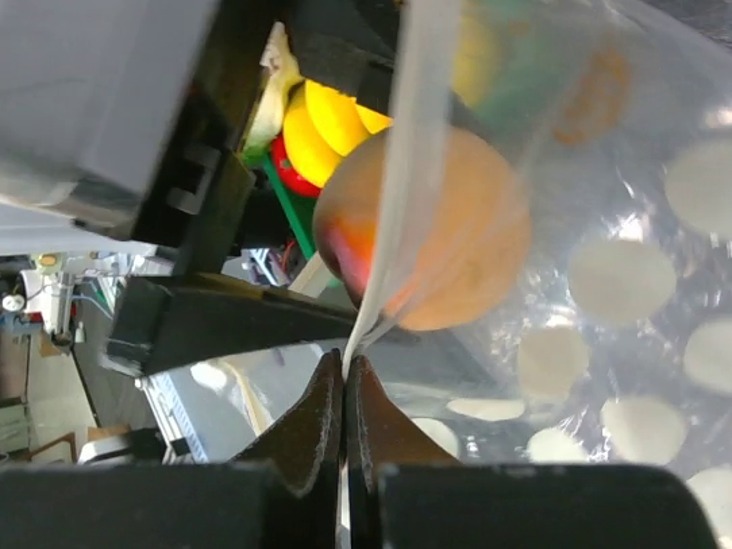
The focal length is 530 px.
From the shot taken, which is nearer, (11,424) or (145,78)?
(145,78)

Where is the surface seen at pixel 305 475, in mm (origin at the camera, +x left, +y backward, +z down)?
(8, -69, 27)

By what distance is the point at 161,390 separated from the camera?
0.894 meters

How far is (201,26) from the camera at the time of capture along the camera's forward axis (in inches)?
4.57

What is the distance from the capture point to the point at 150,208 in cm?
14.9

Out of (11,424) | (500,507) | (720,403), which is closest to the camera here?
(500,507)

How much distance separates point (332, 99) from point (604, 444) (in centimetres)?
28.0

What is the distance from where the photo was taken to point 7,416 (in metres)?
4.400

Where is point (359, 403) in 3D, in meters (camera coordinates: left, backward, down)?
(0.001, -0.103, 0.026)

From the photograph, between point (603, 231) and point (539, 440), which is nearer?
point (603, 231)

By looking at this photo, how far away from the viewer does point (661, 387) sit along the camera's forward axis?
309 mm

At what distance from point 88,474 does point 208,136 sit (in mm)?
142

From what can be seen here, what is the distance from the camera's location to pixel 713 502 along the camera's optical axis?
29.3cm

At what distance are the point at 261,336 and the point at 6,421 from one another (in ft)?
17.599

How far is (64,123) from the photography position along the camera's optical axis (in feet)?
0.351

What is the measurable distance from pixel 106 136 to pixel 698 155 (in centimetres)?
29.2

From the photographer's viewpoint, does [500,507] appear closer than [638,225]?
Yes

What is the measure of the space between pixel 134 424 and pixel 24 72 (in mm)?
3785

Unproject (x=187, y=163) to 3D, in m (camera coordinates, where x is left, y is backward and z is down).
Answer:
(0.053, -0.156, -0.033)

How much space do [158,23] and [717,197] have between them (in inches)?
11.13

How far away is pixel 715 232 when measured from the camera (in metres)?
0.281

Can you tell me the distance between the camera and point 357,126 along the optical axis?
33.7 centimetres

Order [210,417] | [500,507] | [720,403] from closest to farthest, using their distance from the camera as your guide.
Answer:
1. [500,507]
2. [720,403]
3. [210,417]
